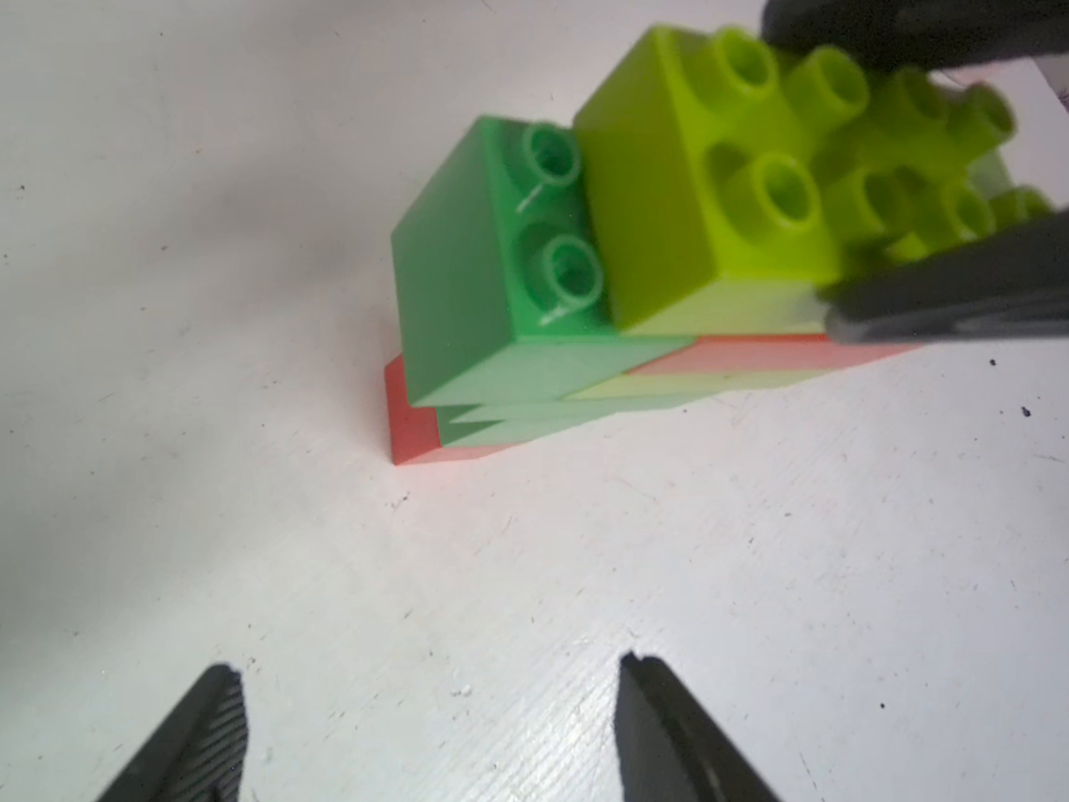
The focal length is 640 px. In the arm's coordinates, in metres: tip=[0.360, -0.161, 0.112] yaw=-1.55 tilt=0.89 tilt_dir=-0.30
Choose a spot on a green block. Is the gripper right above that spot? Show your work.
Green block: pixel (771, 170)
Spot straight below the gripper: (312, 644)
Gap right in the picture ≈ 0.021 m
Gap up in the picture ≈ 0.057 m
Picture right, in the arm's axes = (cos(yaw), sin(yaw)) = (cos(-1.55), sin(-1.55)) = (0.021, -1.000)
Picture up, in the arm's axes = (-sin(yaw), cos(yaw)) = (1.000, 0.021)
Move = gap right · picture right + gap up · picture up = 0.021 · (0.021, -1.000) + 0.057 · (1.000, 0.021) = (0.057, -0.020) m
Goal = tip + move = (0.360, -0.161) + (0.057, -0.020) = (0.417, -0.181) m
Length of the move = √(0.057² + (-0.020)²) = 0.060 m
Lined up (within 0.02 m)? 0.060 ≥ 0.02, so no
